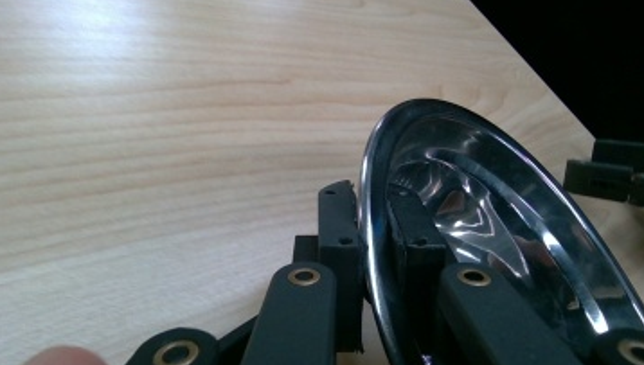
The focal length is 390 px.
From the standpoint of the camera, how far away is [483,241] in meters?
0.17

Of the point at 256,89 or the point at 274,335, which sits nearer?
the point at 274,335

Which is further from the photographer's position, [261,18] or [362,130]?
[261,18]

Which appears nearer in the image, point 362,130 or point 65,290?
point 65,290

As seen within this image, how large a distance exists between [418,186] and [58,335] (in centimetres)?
13.7

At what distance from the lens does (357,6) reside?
30.9cm

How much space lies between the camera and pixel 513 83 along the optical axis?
369 millimetres

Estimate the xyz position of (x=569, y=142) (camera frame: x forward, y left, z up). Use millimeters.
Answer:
(351, -227, 36)

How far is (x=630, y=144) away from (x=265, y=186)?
31.4 cm

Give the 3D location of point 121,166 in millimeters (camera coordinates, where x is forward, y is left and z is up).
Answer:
(139, 71, 6)

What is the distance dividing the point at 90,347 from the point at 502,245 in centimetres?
16.1

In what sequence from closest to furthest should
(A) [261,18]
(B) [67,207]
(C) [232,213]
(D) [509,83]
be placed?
(B) [67,207] < (C) [232,213] < (A) [261,18] < (D) [509,83]

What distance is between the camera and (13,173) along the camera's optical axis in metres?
0.12

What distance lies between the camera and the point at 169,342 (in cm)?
6.0

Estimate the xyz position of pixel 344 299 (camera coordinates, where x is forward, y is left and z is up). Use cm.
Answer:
(7.9, -0.5, -2.4)

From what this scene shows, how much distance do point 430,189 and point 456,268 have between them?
10.4 centimetres

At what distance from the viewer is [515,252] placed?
0.572 feet

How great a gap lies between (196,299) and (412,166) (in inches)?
3.98

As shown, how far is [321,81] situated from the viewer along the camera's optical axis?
0.740ft

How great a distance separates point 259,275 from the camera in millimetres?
138

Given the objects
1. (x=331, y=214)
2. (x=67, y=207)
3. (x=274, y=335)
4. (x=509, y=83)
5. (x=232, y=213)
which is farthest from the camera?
(x=509, y=83)

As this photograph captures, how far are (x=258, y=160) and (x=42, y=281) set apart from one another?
87 mm

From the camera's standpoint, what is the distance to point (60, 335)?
10.2cm
